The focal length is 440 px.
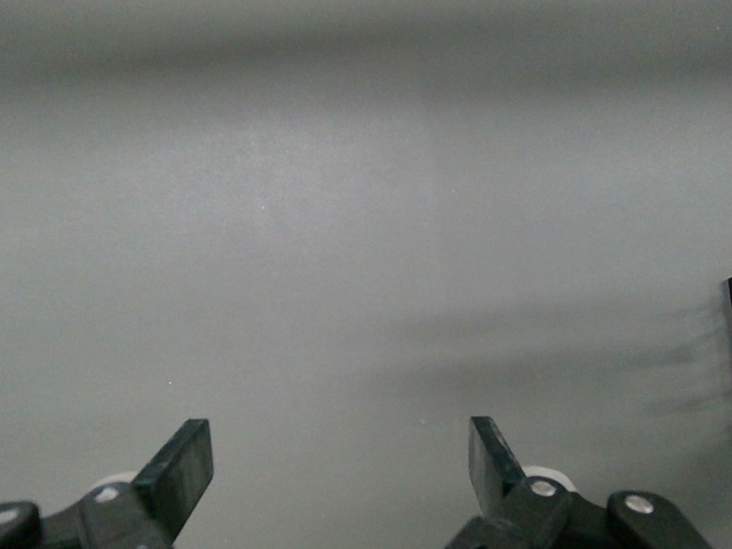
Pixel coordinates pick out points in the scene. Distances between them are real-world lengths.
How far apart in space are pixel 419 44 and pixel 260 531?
64.2cm

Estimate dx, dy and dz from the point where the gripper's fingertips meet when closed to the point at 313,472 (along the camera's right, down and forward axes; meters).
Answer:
(-0.061, 0.188, 0.406)

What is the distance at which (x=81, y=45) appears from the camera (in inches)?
20.28

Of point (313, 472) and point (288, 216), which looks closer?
point (288, 216)

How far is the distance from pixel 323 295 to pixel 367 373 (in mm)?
113

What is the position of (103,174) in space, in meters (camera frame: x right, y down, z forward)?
(-0.321, -0.127, 0.531)

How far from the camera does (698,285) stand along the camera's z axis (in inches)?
21.38

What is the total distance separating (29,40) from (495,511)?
2.229 ft

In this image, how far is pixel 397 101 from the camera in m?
0.521

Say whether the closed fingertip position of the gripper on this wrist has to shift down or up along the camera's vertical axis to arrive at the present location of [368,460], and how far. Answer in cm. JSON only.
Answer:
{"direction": "down", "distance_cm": 17.0}

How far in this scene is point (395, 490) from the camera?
0.572 meters

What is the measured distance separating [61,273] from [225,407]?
262mm

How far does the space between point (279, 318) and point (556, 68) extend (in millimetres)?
445

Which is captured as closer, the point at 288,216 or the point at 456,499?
the point at 288,216

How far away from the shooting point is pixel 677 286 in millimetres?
543

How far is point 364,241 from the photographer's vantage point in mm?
539

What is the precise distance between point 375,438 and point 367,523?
0.117 m

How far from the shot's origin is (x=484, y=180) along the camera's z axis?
1.740 feet

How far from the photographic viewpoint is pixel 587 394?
55.8 cm

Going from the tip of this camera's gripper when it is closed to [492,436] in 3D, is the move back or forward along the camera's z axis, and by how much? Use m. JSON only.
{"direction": "back", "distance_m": 0.033}

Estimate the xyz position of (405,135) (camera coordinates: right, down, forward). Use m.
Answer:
(0.043, -0.171, 0.525)

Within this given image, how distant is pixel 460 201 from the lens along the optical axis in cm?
53.3

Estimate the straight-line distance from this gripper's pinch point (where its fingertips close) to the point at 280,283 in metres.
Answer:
0.397

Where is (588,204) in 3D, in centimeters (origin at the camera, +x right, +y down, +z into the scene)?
(26.4, -9.1, 53.3)
